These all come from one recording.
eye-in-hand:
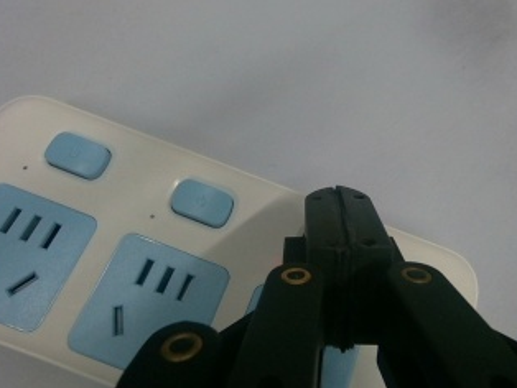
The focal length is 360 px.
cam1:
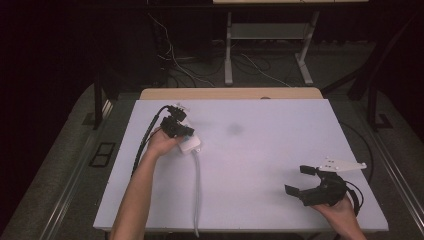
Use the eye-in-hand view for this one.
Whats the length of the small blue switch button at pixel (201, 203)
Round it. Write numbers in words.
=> Two centimetres
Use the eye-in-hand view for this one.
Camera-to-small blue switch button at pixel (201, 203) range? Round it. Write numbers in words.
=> Eleven centimetres
